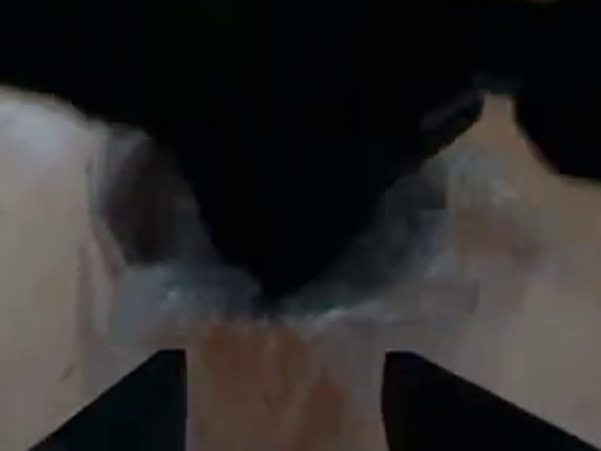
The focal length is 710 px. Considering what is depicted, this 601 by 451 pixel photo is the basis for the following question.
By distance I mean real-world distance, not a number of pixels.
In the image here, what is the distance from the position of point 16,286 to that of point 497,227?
0.219 meters

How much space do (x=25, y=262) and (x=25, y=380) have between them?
75 millimetres

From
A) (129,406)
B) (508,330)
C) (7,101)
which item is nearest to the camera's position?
(129,406)

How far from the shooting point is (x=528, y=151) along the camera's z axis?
351 mm

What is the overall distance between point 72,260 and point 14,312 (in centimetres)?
3.8

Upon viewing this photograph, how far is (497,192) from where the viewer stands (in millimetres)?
330

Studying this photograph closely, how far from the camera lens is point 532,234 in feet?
1.011

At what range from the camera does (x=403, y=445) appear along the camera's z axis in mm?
98

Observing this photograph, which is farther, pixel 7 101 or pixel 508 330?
pixel 7 101

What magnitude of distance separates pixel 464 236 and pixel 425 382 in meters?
0.226

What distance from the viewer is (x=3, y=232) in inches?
13.83

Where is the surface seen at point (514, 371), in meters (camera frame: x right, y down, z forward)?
(0.075, 0.052, 0.256)

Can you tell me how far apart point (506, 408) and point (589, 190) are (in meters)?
0.262

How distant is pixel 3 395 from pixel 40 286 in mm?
61

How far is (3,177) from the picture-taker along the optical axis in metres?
0.388

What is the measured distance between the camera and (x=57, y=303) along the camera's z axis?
306 millimetres

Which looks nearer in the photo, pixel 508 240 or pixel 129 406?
pixel 129 406

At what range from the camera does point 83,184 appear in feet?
1.231

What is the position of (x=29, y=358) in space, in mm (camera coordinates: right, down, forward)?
(-114, 56, 284)

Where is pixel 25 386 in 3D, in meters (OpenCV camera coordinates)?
(-0.112, 0.065, 0.272)

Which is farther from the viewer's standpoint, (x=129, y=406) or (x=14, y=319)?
(x=14, y=319)

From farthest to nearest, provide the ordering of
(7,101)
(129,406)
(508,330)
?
(7,101) → (508,330) → (129,406)

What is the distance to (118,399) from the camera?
83 mm
